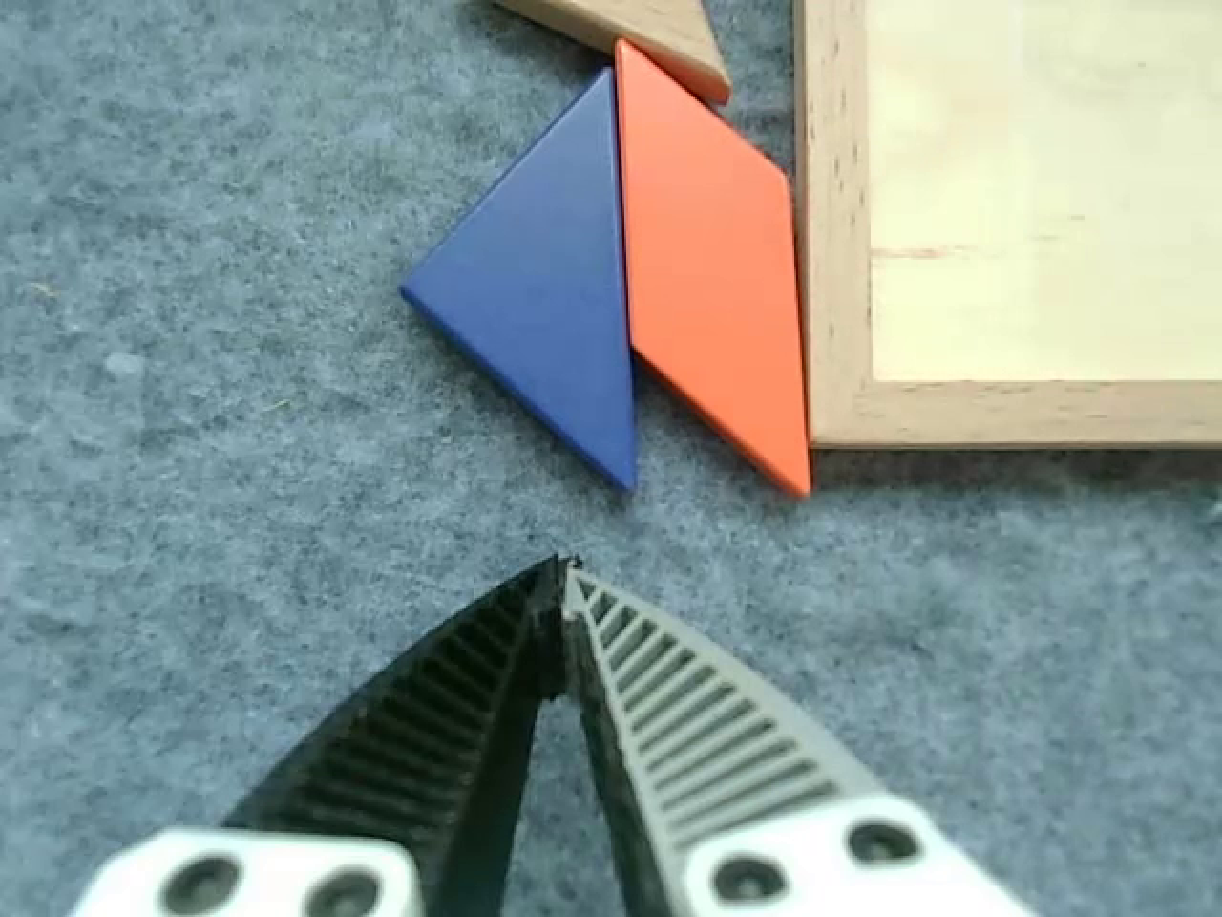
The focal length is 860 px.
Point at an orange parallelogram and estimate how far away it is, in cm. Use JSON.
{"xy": [715, 323], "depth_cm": 12.7}
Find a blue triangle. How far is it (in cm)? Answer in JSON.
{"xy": [524, 285], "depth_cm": 12.7}
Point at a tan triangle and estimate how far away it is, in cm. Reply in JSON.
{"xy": [673, 29], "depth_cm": 13.2}
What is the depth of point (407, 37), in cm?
14.0
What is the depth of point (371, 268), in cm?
13.8
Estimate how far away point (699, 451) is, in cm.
13.4
